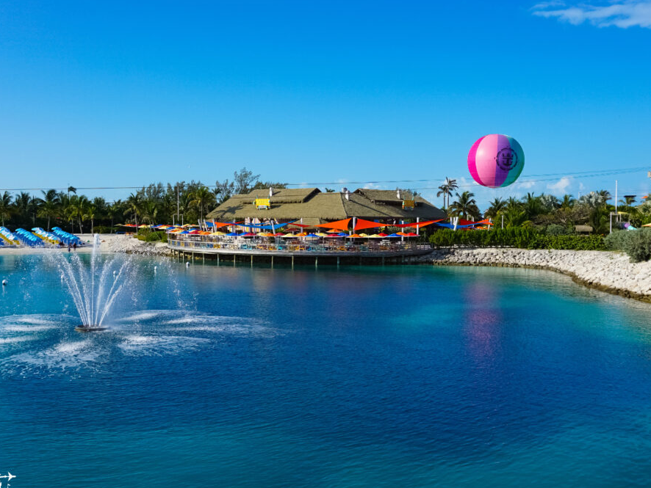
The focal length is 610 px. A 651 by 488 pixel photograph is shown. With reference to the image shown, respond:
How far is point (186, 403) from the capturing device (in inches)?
713

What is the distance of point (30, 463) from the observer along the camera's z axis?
13.9 m

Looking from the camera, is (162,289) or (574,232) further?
(574,232)

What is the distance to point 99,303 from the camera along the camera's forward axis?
117ft

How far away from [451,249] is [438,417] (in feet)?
177

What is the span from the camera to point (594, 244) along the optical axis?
64233 mm

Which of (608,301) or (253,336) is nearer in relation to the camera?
(253,336)

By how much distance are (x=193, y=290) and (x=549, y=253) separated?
132 feet

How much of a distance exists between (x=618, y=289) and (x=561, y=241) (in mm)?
24901

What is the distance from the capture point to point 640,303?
1511 inches

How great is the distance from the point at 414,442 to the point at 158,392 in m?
8.40

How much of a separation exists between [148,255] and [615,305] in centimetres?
5788

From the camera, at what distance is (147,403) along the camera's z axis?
711 inches

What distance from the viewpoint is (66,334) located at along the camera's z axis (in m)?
27.4

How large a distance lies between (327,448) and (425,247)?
55.8m

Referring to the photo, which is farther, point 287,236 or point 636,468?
point 287,236

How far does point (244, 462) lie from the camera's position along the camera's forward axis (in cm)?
1410

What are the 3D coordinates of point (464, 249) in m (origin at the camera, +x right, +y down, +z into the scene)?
(15.93, 0.69, 69.47)

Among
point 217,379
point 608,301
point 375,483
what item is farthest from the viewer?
point 608,301

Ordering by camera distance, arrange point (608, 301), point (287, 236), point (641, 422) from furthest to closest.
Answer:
1. point (287, 236)
2. point (608, 301)
3. point (641, 422)

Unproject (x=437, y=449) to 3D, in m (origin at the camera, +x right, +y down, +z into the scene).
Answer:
(2.79, 5.13, 14.95)

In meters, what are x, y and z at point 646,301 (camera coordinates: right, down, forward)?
(20.60, 3.73, 38.61)

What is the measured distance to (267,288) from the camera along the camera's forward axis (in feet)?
152
